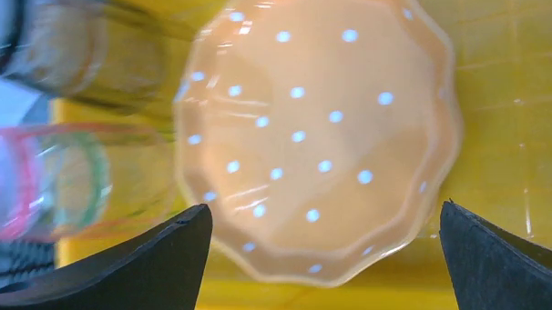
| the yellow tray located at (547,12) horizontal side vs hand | right |
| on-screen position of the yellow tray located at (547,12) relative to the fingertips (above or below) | above |
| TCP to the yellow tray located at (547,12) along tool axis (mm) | 124 |
